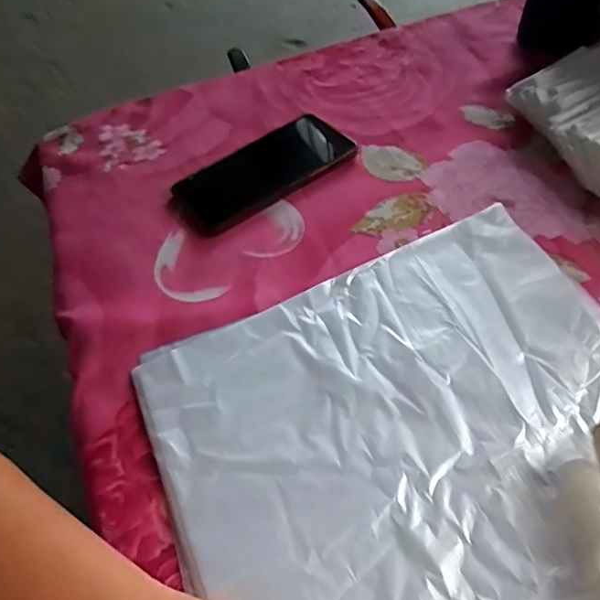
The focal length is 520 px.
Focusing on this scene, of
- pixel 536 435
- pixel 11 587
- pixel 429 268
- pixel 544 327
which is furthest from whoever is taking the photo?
pixel 429 268

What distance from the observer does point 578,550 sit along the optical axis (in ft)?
0.891

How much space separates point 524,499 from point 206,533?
7.07 inches

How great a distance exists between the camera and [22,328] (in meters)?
1.227

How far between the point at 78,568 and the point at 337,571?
0.130m

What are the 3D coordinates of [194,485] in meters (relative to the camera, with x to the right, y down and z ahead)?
(-0.063, 0.111, 0.309)

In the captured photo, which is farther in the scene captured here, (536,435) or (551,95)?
(551,95)

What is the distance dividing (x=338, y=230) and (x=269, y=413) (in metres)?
0.171

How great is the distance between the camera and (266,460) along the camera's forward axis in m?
0.315

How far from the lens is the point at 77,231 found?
46.5 centimetres

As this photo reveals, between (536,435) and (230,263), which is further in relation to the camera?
(230,263)

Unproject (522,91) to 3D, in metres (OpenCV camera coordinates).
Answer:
(0.204, -0.191, 0.473)

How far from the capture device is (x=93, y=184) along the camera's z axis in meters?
0.497

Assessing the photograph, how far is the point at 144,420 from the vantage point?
34.0cm

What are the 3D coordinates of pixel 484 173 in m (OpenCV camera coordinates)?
(0.160, -0.110, 0.448)

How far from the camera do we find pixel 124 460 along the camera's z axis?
33.2cm

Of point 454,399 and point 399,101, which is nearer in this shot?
point 454,399

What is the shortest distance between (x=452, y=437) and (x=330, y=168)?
0.266 m

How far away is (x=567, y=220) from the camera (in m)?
0.411

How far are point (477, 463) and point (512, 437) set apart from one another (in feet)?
0.090

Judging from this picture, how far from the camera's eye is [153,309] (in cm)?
39.4

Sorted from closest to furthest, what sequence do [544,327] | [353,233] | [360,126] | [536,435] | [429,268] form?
1. [536,435]
2. [544,327]
3. [429,268]
4. [353,233]
5. [360,126]

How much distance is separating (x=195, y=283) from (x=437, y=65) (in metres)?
0.358
